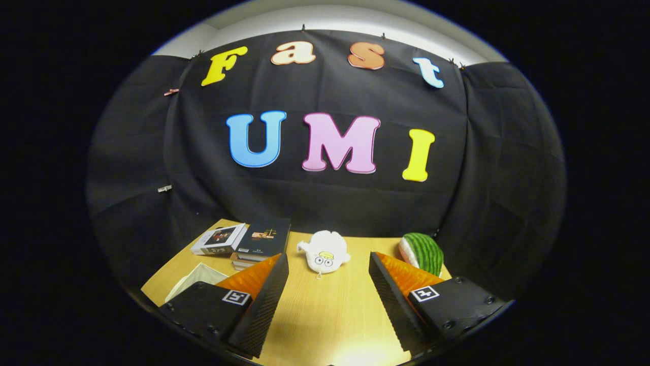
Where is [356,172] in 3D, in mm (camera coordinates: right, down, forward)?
(130, -96, 803)

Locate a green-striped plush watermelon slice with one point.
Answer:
[422,251]

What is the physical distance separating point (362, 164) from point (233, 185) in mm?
719

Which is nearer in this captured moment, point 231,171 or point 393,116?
point 393,116

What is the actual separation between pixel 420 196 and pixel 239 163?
1027 mm

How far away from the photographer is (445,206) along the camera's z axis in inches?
34.34

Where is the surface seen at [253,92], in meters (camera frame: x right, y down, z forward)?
(-0.402, -0.591, 0.670)

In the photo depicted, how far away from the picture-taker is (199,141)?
0.75 meters

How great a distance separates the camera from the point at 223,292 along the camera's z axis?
6.3 centimetres

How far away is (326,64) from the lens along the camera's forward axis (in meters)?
0.61

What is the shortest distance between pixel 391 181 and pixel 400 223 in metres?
0.31

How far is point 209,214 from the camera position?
0.90 metres

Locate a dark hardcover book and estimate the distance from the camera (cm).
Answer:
[265, 237], 56.4 cm

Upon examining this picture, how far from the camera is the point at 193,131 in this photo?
28.50 inches

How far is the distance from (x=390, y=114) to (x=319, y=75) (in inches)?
16.52

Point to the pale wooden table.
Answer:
(320, 320)

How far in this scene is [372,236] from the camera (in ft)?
3.02

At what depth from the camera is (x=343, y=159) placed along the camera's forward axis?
2.566ft

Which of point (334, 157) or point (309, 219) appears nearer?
point (334, 157)
